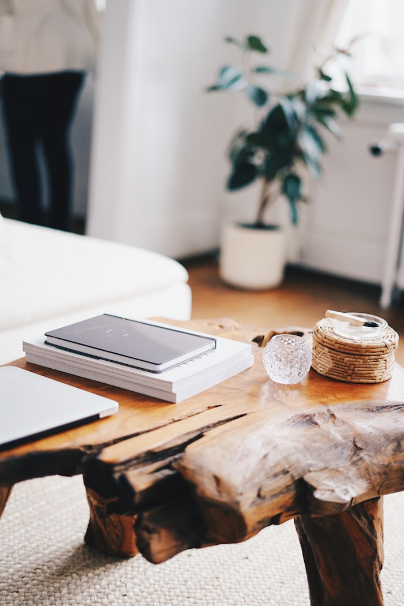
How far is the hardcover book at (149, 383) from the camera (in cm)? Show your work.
Opposite edges: (25, 360), (253, 358)
Real size ≈ 31.1 cm
Apparent size = √((253 − 25)² + (360 − 358)²) = 228 px
Focal length ≈ 650 px
Distance from the camera = focal length × real size / apparent size = 650 × 31.1 / 228 = 88.7 cm
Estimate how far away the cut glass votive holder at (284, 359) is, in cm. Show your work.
Opposite edges: (287, 334), (287, 385)
Real size ≈ 7.2 cm
Apparent size = 385 − 334 = 51 px
Distance from the camera = focal length × real size / apparent size = 650 × 7.2 / 51 = 91.8 cm
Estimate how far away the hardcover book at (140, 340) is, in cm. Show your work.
Opposite edges: (45, 335), (215, 345)
Real size ≈ 24.3 cm
Apparent size = √((215 − 45)² + (345 − 335)²) = 170 px
Distance from the camera = focal length × real size / apparent size = 650 × 24.3 / 170 = 92.9 cm
